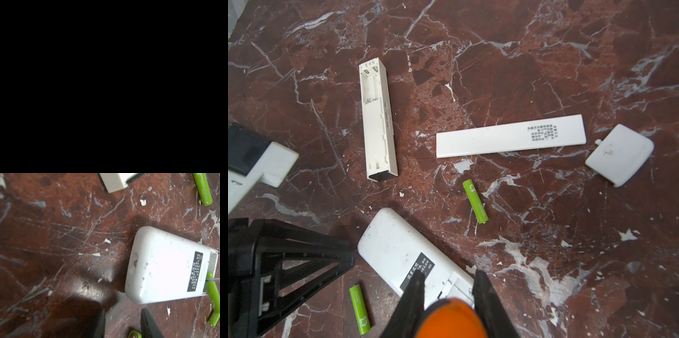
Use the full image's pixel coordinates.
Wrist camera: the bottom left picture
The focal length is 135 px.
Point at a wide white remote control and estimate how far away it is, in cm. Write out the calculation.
Pixel: (165, 265)
Endpoints: (158, 302), (180, 237)
Apparent size = sqrt((180 - 158)^2 + (302 - 237)^2) = 69 px
Real size ≈ 5.2 cm
Depth = focal length * real size / apparent size = 135 * 5.2 / 69 = 10.2 cm
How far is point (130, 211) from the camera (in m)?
0.102
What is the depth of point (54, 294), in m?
0.078
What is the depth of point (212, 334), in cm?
23.2
